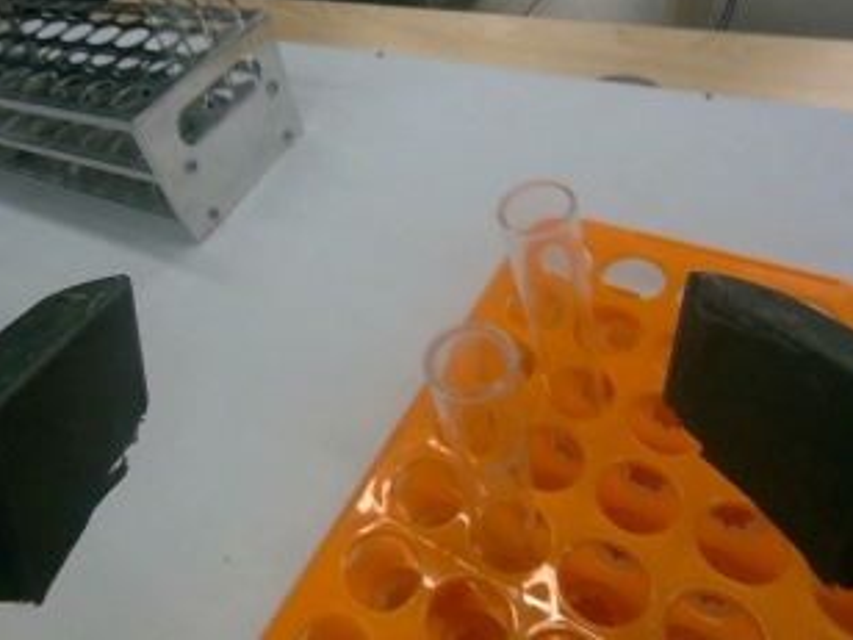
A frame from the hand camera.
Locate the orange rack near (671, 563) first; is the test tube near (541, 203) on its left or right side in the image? left
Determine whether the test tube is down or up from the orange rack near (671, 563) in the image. up
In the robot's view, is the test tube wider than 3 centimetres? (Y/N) N
